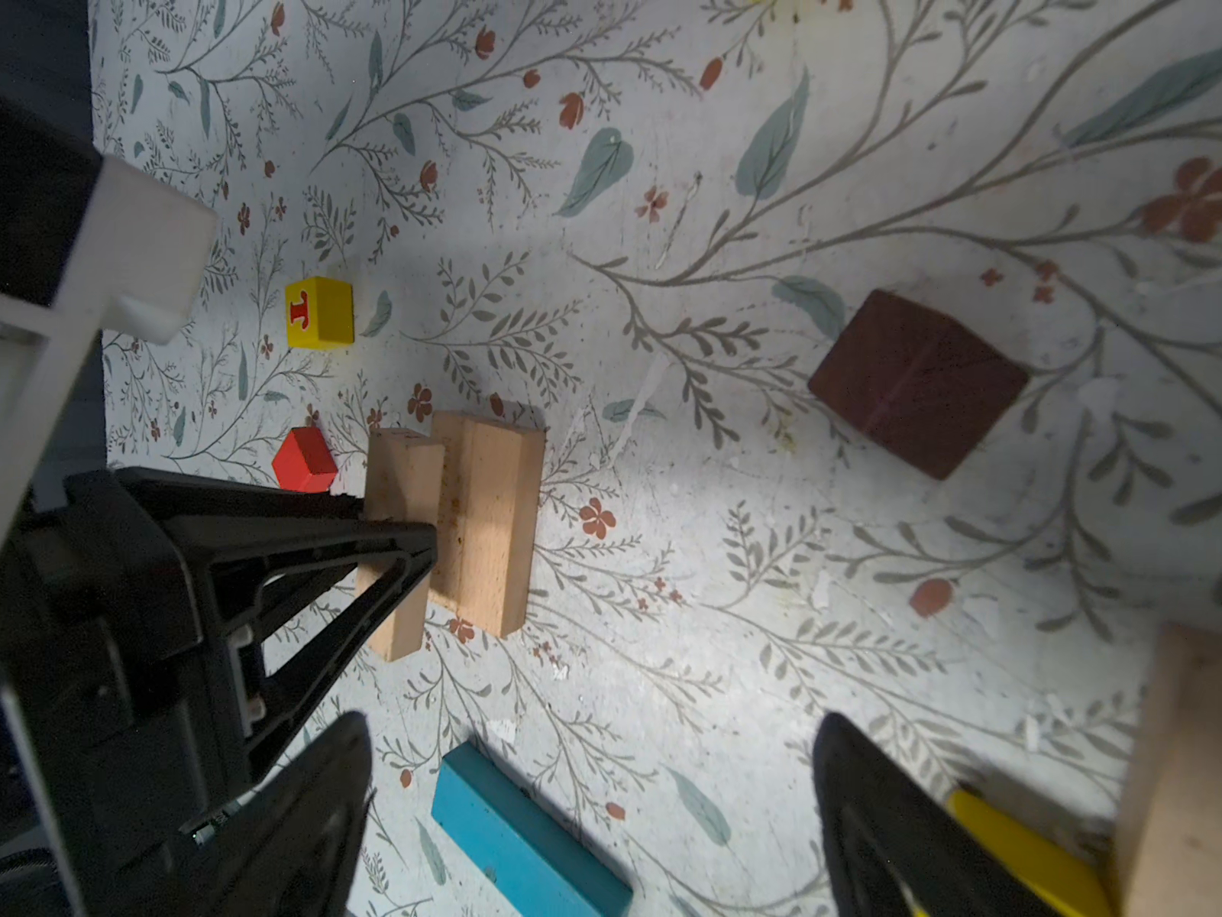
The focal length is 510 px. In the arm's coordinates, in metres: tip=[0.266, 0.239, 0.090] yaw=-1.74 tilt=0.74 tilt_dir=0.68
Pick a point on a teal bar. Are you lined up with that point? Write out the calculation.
Teal bar: at (540, 867)
Going straight down, the gripper lands at: (732, 617)
Gap right in the picture ~ -0.070 m
Gap up in the picture ~ -0.097 m
Picture right, in the arm's axes = (cos(yaw), sin(yaw)) = (cos(-1.74), sin(-1.74)) = (-0.168, -0.986)
Picture up, in the arm's axes = (-sin(yaw), cos(yaw)) = (0.986, -0.168)
Move = gap right * picture right + gap up * picture up = -0.070 * (-0.168, -0.986) + (-0.097) * (0.986, -0.168) = (-0.084, 0.085) m
New position = tip + move = (0.266, 0.239) + (-0.084, 0.085) = (0.182, 0.324) m
Distance to move = sqrt((-0.084)**2 + 0.085**2) = 0.120 m
Lined up (within 0.02 m)? 0.120 >= 0.02, so no
